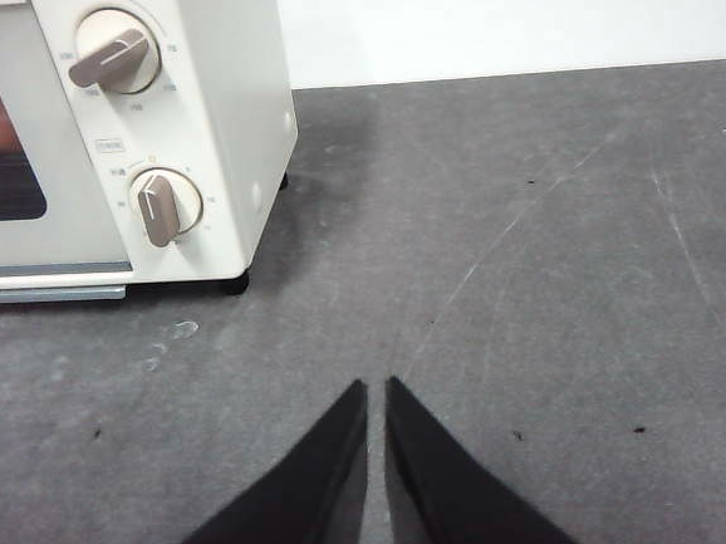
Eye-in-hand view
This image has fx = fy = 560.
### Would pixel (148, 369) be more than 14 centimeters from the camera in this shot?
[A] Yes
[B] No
A

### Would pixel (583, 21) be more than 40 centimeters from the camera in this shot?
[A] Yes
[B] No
A

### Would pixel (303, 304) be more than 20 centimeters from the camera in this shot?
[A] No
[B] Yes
B

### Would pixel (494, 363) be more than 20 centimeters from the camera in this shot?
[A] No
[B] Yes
B

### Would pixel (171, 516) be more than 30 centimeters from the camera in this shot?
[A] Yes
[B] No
B

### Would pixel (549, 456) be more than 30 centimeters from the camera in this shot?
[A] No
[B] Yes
A

